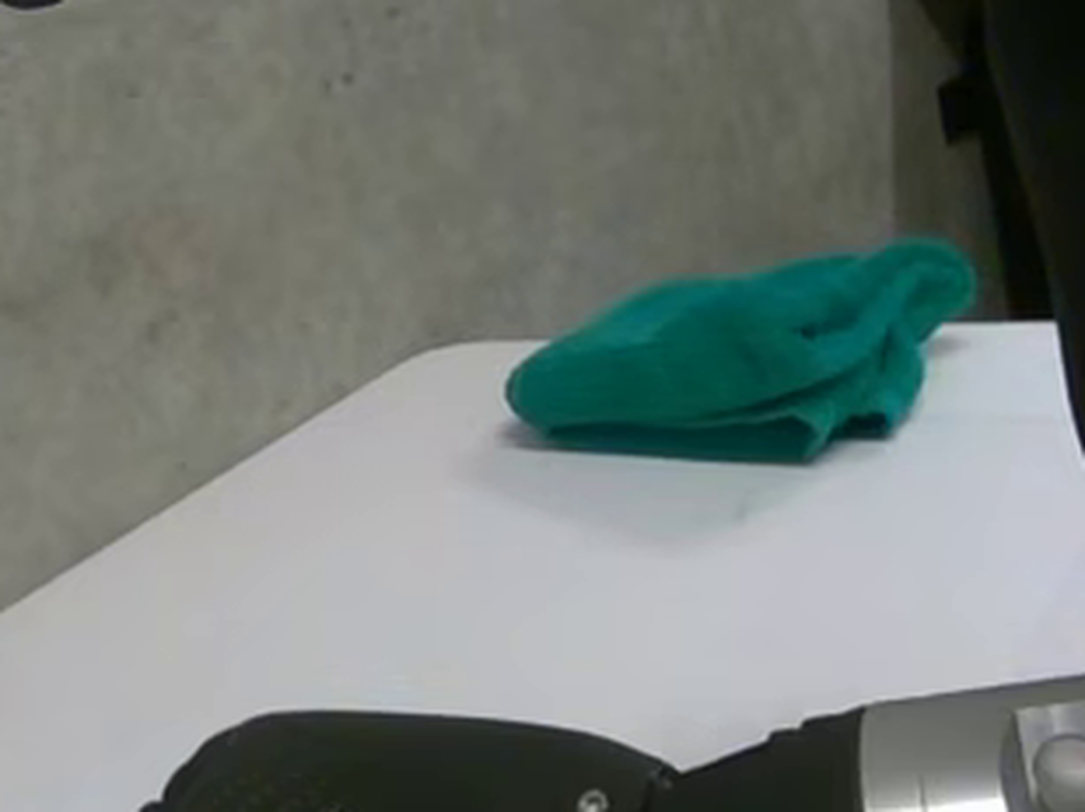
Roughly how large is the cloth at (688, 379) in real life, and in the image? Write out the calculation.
True span ≈ 21.9 cm
Opposite edges: (514, 411), (924, 338)
Span in the image = √((924 - 514)² + (411 - 338)²) = 416 px
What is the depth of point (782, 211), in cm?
148.4
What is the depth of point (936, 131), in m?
1.801
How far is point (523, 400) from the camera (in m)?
0.765
